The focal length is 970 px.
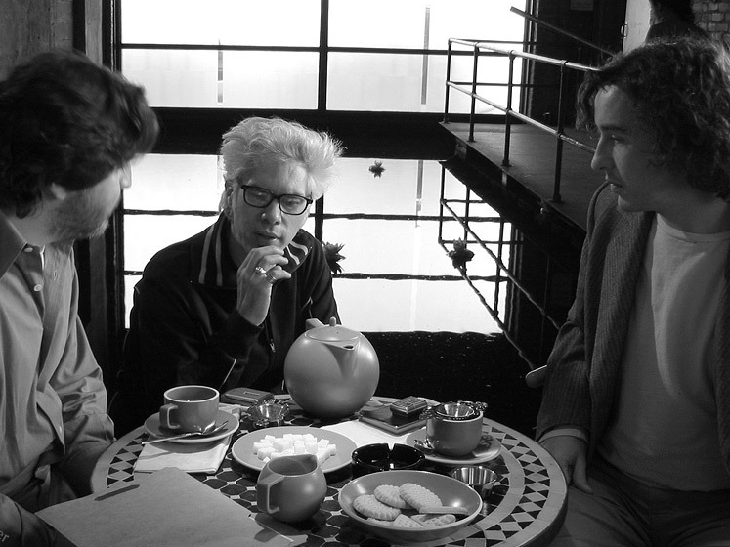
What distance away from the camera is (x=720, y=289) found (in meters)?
1.70

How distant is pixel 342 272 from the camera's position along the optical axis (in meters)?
4.48

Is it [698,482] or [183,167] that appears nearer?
[698,482]

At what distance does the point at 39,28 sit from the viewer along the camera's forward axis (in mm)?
7304

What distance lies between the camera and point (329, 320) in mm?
2038

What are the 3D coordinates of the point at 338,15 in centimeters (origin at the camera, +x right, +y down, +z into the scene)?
(-27, -266, 994)

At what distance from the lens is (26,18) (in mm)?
6941

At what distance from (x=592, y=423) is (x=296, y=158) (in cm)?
89

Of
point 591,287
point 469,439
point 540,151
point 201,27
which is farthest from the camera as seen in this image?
point 201,27

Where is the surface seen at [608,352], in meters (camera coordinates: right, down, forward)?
(0.44, 0.14, 1.79)

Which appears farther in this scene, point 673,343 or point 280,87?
point 280,87

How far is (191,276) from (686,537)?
1.16 metres

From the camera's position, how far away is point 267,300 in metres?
2.12

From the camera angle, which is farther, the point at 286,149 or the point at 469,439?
the point at 286,149

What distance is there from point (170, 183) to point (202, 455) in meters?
5.37

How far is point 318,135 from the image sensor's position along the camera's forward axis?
90.0 inches

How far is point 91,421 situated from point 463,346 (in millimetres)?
2012

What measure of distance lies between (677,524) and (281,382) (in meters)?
1.00

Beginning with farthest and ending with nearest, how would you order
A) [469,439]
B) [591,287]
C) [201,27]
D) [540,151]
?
1. [201,27]
2. [540,151]
3. [591,287]
4. [469,439]

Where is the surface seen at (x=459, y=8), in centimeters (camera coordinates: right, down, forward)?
(98, -276, 1009)

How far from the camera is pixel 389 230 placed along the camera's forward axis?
539 centimetres

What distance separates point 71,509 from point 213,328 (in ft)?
3.07

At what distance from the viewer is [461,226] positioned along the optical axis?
208 inches
